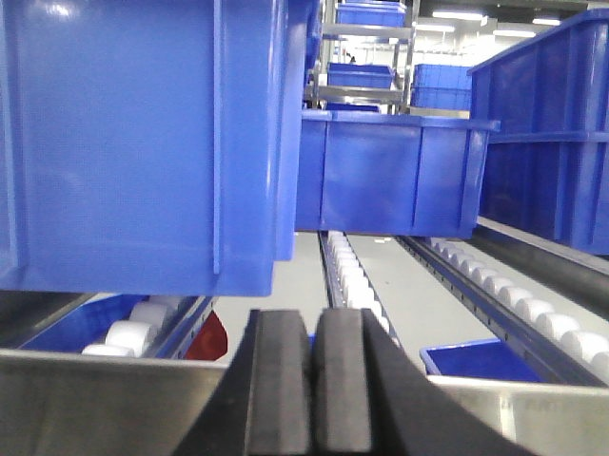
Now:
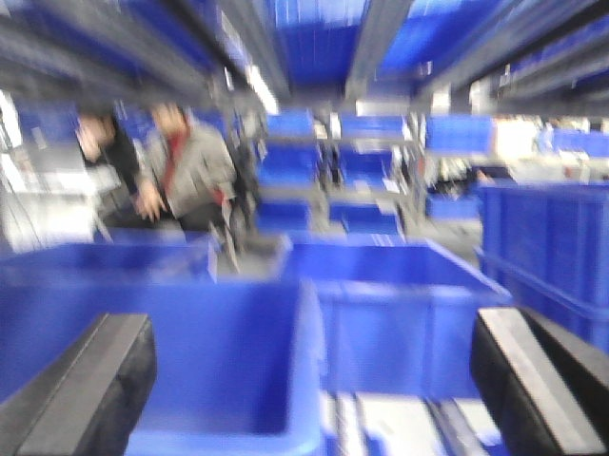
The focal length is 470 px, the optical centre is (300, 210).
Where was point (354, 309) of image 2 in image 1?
[341, 139]
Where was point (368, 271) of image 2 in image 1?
hidden
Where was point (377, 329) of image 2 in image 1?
[364, 161]
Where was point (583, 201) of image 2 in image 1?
[574, 29]
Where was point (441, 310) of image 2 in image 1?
[429, 137]
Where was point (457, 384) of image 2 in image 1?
[444, 217]
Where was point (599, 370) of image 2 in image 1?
on the gripper
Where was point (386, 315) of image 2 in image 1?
[374, 146]
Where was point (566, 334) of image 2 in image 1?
on the gripper
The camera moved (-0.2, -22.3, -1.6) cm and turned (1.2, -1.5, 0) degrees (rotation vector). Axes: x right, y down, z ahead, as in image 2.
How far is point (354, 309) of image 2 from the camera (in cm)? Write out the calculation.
Match in image 1: (341, 139)
Lens distortion: small
Corrected for the turn = (341, 139) rotated by (-1.2, 1.5, 0) degrees = (353, 149)
Parallax in y = 149 - 309 = -160 px
Pixels from centre = 149 - 210 = -61 px
Depth = (focal length × move down - pixels from centre × move ahead) / parallax = (470 × (-22.3) - (-61) × (-1.6)) / (-160) = (-10481 - 97.6) / (-160) = -10578.6 / (-160) = 66.1 cm
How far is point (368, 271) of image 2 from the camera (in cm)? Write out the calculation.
Match in image 1: hidden, so can't triangulate
Depth ≈ 97.5 cm
